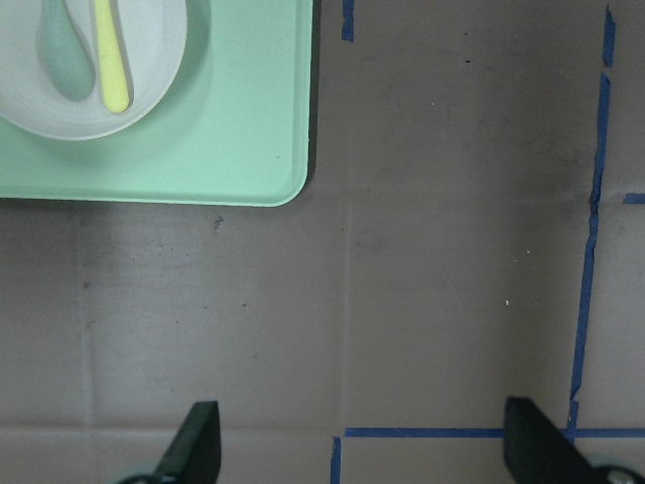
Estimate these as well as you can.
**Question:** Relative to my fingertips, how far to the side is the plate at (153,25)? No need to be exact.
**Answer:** left by 16cm

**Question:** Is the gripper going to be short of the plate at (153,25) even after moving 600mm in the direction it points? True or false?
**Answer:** false

